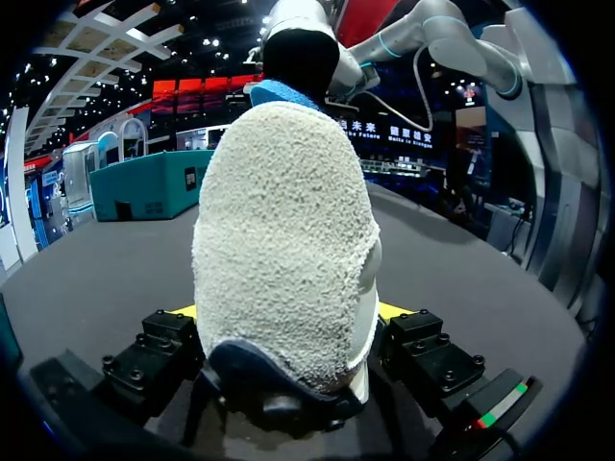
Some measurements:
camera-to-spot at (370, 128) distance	215.7 cm
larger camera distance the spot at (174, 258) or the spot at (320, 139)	the spot at (174, 258)
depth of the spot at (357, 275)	5.3 cm
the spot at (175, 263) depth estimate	20.8 cm
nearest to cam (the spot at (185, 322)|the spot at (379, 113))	the spot at (185, 322)
